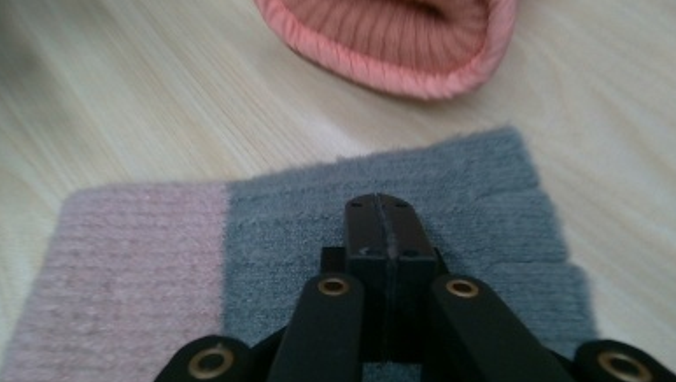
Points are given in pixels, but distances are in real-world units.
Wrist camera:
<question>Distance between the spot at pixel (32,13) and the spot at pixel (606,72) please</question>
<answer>0.248 meters.</answer>
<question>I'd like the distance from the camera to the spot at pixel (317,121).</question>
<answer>0.142 meters.</answer>
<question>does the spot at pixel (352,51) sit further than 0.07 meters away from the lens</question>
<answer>Yep.</answer>
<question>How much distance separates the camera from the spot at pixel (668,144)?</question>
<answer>0.132 meters.</answer>
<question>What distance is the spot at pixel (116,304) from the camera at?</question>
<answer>0.102 meters.</answer>
